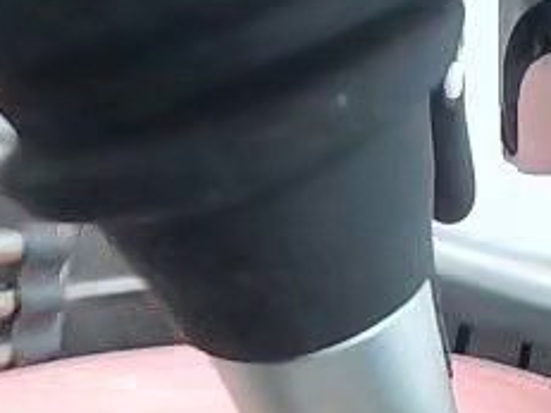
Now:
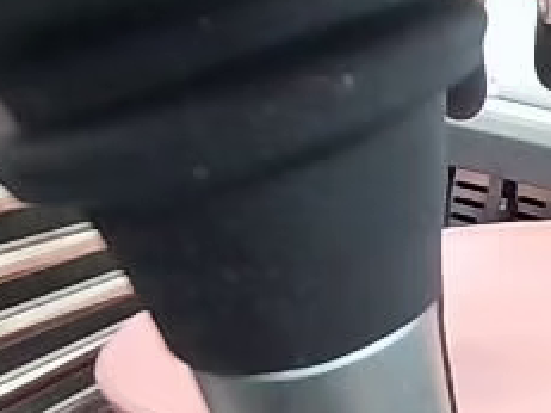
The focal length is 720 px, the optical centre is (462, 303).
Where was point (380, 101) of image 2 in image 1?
on the gripper
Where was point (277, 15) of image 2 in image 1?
on the gripper
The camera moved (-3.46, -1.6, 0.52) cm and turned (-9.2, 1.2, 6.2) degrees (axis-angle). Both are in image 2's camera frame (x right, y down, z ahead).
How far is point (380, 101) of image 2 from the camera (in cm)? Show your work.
Match in image 1: it moves with the camera, so can't triangulate
Depth by eye ≈ 5.0 cm
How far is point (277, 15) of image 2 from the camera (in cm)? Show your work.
Match in image 1: it moves with the camera, so can't triangulate
Depth by eye ≈ 4.2 cm
